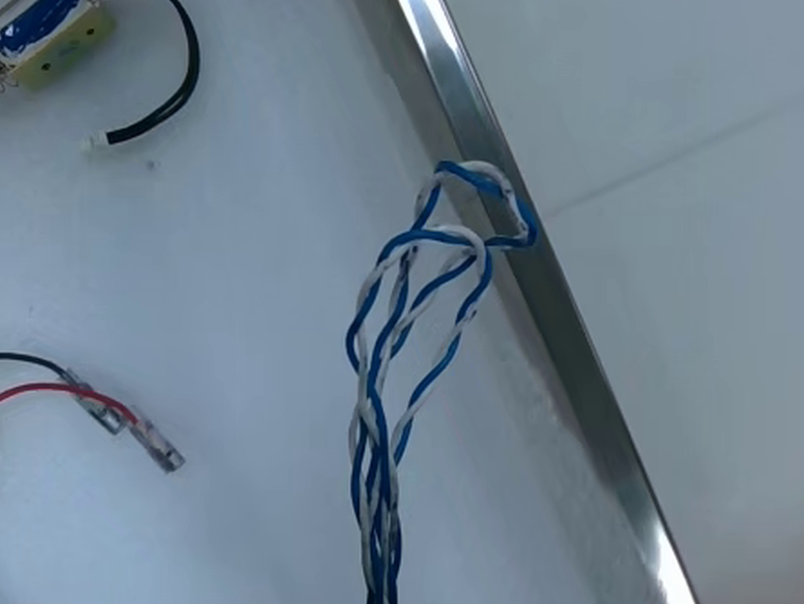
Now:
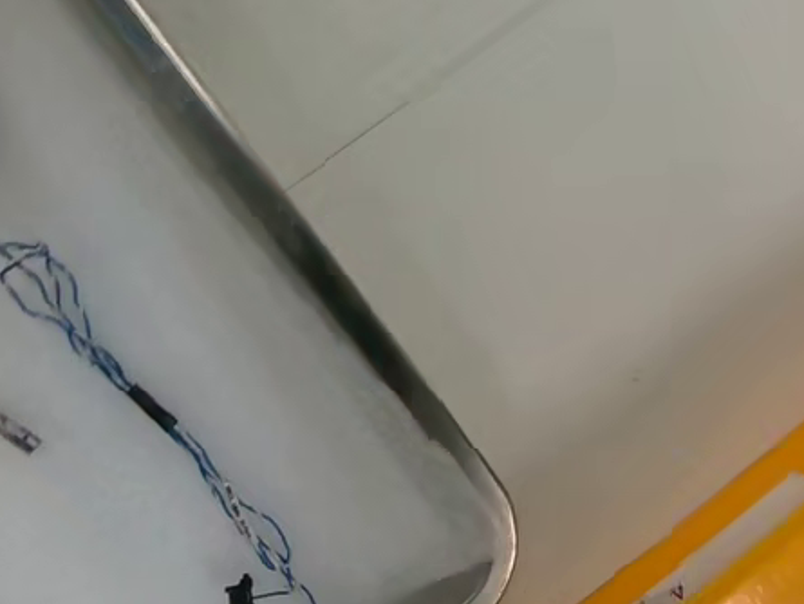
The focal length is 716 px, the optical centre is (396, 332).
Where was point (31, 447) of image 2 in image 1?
[172, 466]
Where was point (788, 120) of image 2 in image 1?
out of view
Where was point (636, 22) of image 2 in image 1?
out of view
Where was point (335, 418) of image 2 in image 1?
[520, 509]
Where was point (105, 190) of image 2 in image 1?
[328, 189]
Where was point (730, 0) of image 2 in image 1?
out of view
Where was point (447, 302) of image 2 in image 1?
[674, 402]
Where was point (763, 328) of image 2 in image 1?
out of view
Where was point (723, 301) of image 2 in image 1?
out of view
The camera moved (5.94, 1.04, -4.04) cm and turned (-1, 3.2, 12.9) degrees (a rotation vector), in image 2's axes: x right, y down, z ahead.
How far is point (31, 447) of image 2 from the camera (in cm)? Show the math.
Match in image 1: (172, 466)
Lens distortion: small
Corrected for the turn = (172, 466) rotated by (1, -3.2, -12.9) degrees = (164, 507)
Shift in x = 164 - 31 = 133 px
Pixels from centre = 164 - 396 = -232 px
Depth = (focal length * move right - pixels from centre * move ahead) / shift = (716 * 5.94 - (-232) * (-4.04)) / 133 = (4253.04 - 937.28) / 133 = 3315.76 / 133 = 24.9 cm
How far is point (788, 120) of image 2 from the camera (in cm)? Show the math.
Match in image 1: out of view, so can't triangulate
Estimated depth ~ 29.2 cm
